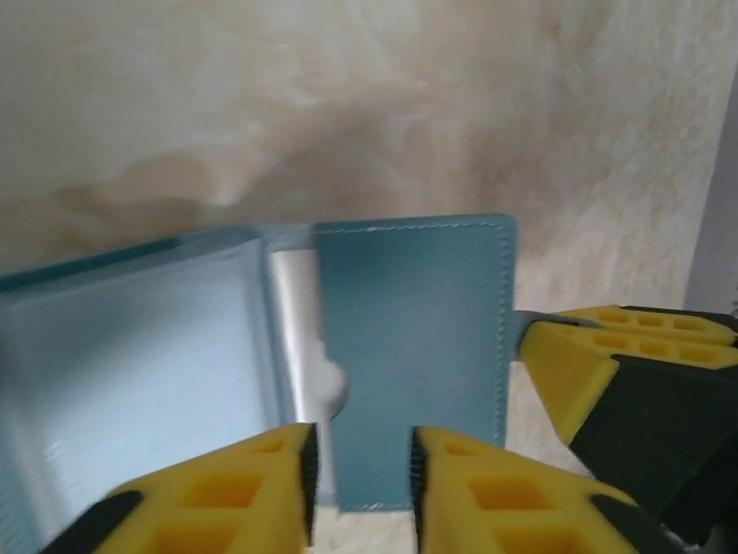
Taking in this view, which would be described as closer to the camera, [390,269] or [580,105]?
[390,269]

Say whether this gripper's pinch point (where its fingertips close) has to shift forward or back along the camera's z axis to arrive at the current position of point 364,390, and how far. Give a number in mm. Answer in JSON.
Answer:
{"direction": "forward", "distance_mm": 48}

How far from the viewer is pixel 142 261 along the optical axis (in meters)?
0.12

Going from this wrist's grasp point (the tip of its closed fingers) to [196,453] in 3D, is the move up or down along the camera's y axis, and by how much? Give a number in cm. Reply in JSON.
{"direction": "down", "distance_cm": 2.1}

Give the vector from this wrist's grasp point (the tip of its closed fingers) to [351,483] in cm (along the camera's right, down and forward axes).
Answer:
(-0.4, 3.4, 5.9)

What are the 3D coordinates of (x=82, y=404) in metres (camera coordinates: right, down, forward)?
(-0.075, 0.033, 0.120)

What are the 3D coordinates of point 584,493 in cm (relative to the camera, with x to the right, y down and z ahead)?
(3.2, 3.0, 6.4)

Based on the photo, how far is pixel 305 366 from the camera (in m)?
0.15

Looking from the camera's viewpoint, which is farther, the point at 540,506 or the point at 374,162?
the point at 374,162

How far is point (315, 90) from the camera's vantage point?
14.7 centimetres

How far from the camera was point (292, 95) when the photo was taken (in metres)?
0.14

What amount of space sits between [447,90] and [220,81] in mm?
100

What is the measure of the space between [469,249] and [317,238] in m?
0.04

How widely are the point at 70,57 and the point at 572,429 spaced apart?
0.17m

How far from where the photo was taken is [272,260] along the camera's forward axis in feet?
0.47

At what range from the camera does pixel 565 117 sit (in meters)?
0.26

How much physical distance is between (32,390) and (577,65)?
0.29 metres

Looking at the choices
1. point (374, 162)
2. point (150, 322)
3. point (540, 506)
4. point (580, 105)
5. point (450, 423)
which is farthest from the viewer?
point (580, 105)

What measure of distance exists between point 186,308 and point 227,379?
0.03m

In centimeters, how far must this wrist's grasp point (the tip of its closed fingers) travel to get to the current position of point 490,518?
3.9

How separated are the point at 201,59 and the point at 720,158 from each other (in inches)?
23.33

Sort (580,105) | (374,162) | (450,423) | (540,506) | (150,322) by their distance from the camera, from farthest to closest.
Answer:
(580,105)
(374,162)
(450,423)
(150,322)
(540,506)

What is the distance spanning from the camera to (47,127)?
103 millimetres

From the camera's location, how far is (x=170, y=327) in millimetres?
130

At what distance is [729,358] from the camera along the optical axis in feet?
0.43

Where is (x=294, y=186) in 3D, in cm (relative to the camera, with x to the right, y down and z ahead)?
(-2.2, -3.1, 15.0)

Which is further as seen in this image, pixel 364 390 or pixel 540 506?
pixel 364 390
